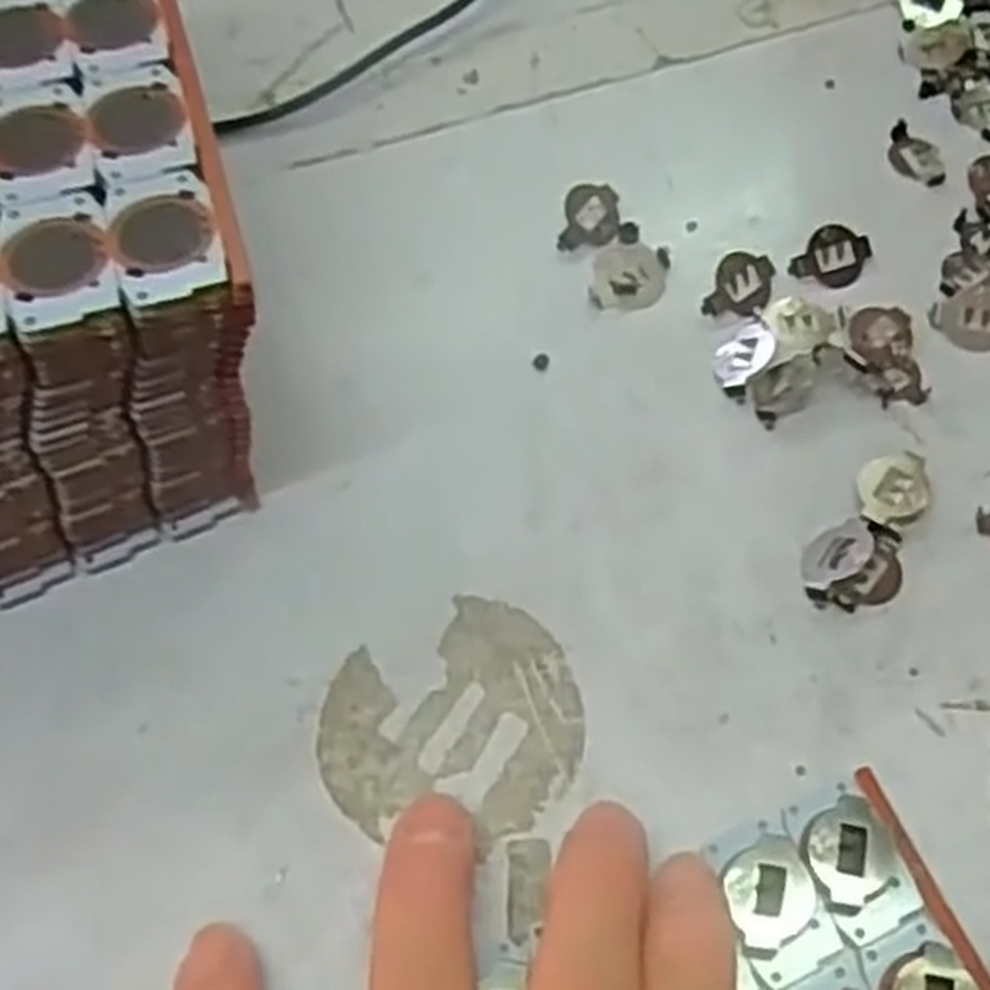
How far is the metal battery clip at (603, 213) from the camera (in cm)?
31.3
